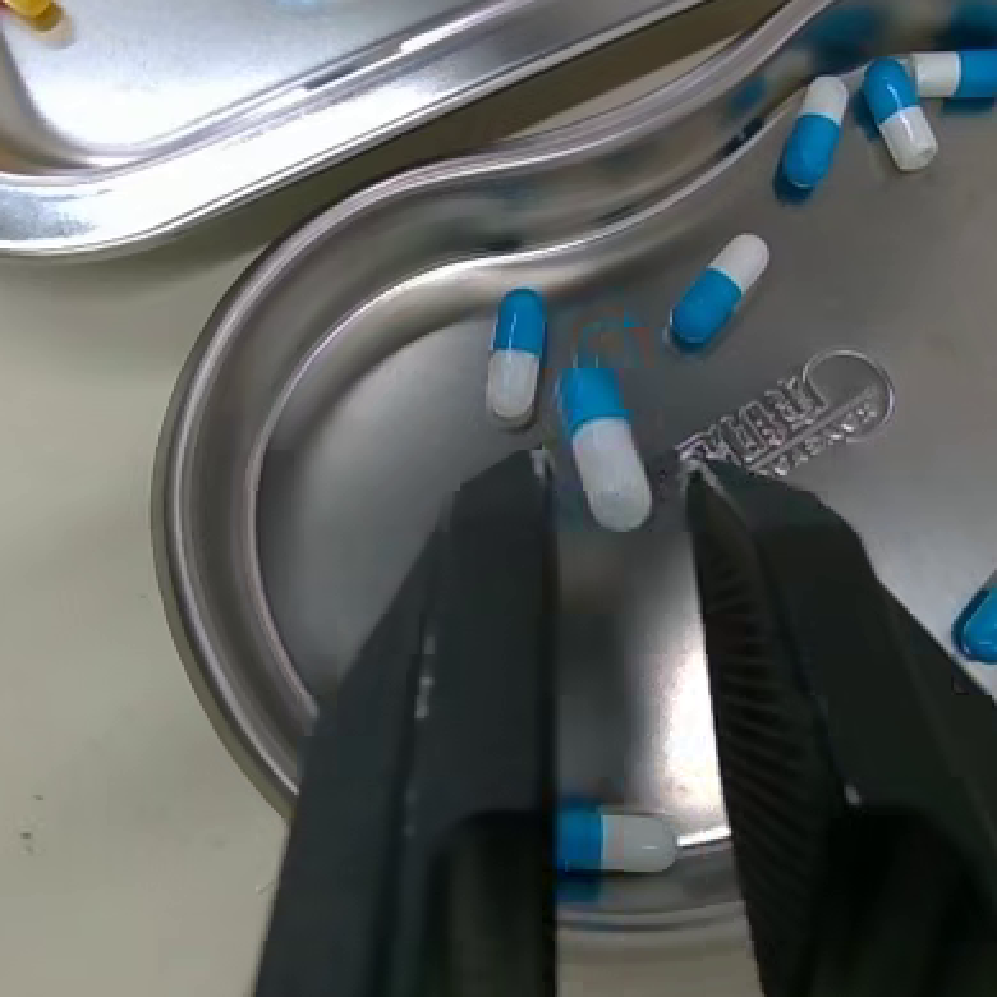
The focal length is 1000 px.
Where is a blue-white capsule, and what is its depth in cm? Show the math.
Pixel: (732, 274)
Edge pixels: (678, 341), (760, 239)
Span in pixels = √((760 − 678)² + (341 − 239)²) = 131 px
Physical span ≈ 2.1 cm
Depth = focal length × physical span / span in pixels = 1000 × 2.1 / 131 = 16.0 cm
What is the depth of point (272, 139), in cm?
14.3
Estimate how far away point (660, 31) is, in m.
0.171
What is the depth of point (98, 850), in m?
0.138
